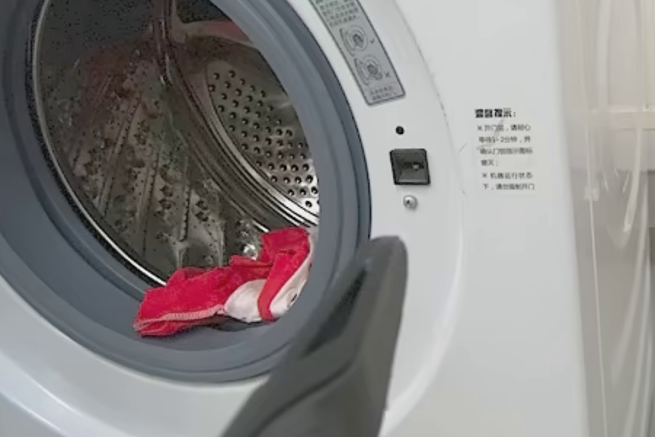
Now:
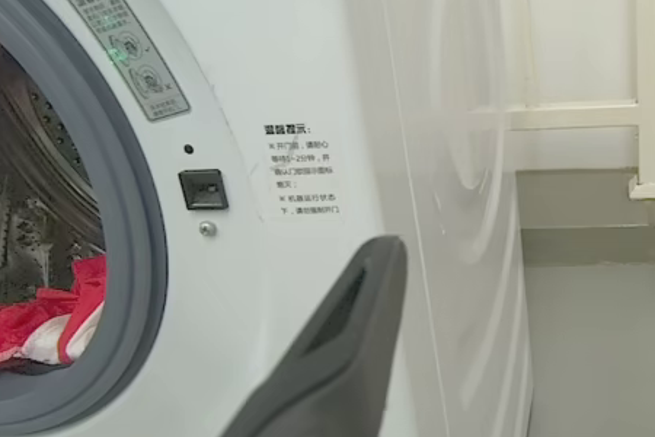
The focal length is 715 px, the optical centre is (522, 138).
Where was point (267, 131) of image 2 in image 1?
[477, 114]
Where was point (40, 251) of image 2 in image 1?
[214, 226]
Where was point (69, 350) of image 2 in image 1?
[272, 308]
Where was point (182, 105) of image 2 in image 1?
[398, 91]
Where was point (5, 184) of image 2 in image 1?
[185, 165]
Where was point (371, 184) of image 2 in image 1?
[564, 164]
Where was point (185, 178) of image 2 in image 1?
[394, 156]
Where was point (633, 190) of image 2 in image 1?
out of view
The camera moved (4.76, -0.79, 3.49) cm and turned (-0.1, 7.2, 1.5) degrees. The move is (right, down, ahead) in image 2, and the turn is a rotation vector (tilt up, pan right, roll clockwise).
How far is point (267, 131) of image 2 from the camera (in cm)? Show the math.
Match in image 1: (477, 114)
Lens distortion: small
Without the rotation = (477, 114) rotated by (0.1, -7.2, -1.5) degrees = (385, 115)
Parallax in x = 385 - 267 = 118 px
Pixels from centre = 385 - 522 = -137 px
Depth = (focal length * move right - pixels from centre * move ahead) / parallax = (715 * 4.76 - (-137) * 3.49) / 118 = (3403.4 - (-478.13)) / 118 = 3881.53 / 118 = 32.9 cm
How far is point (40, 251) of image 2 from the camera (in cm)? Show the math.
Match in image 1: (214, 226)
Lens distortion: too large to triangulate
Depth by eye ~ 68.7 cm
